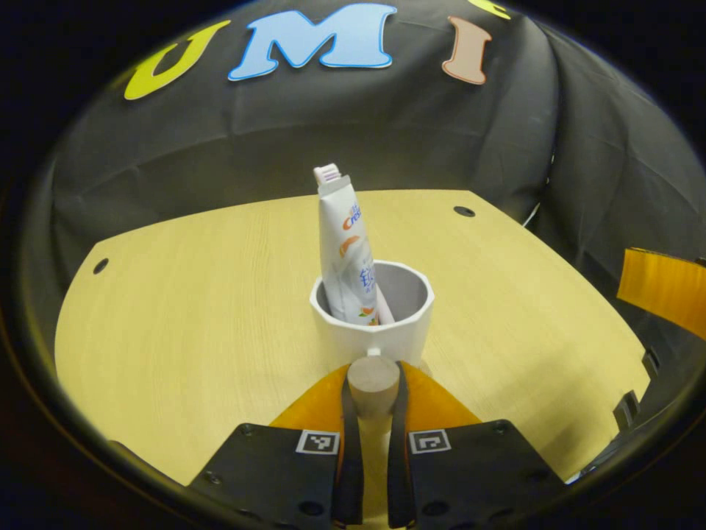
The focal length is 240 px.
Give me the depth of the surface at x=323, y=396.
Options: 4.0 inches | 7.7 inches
4.0 inches
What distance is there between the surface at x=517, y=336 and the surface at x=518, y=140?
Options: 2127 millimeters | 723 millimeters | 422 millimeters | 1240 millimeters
723 millimeters
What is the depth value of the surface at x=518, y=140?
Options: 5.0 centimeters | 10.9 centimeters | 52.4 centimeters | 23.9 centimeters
52.4 centimeters
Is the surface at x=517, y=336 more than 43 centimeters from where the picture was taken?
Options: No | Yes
No
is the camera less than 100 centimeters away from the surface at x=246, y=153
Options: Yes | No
Yes
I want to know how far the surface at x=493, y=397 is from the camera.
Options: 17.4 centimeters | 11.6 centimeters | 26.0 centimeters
17.4 centimeters
